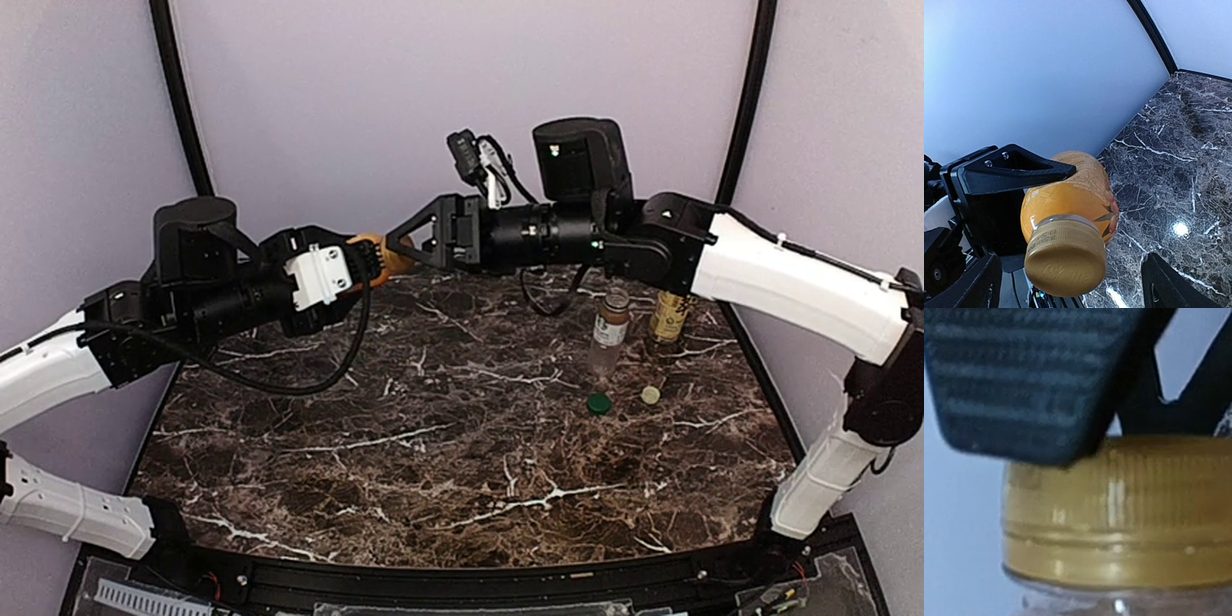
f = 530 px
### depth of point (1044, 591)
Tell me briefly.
Its depth is about 6.6 cm.

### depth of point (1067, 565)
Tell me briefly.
Its depth is about 6.2 cm.

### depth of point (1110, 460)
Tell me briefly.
Its depth is about 6.0 cm.

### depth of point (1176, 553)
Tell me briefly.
Its depth is about 5.9 cm.

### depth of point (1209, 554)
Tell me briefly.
Its depth is about 6.0 cm.

